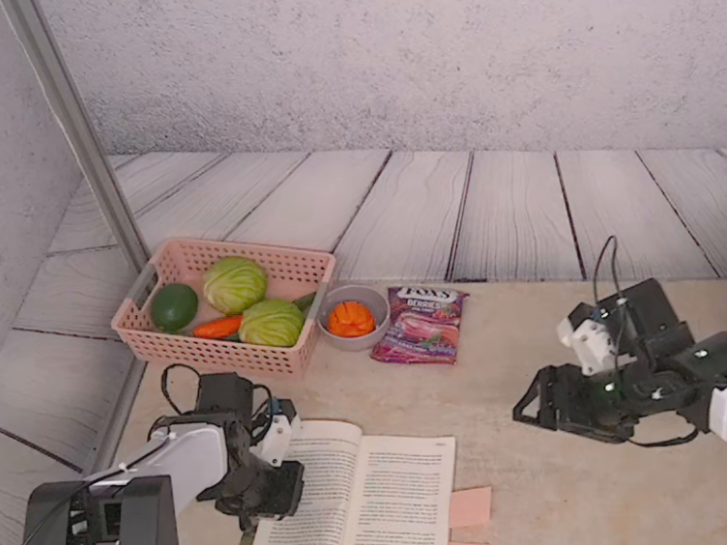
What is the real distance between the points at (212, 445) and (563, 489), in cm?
49.6
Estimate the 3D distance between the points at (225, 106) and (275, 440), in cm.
47.9
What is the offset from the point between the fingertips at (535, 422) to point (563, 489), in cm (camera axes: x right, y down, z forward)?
5.3, 10.8, 14.6
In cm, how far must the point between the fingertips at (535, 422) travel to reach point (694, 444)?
20.1
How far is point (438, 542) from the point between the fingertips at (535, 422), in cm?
21.2
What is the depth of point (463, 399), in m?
1.085
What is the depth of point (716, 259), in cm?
124.0
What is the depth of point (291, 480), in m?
0.864
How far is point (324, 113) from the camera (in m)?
1.034
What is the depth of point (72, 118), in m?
1.002
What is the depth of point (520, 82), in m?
0.998
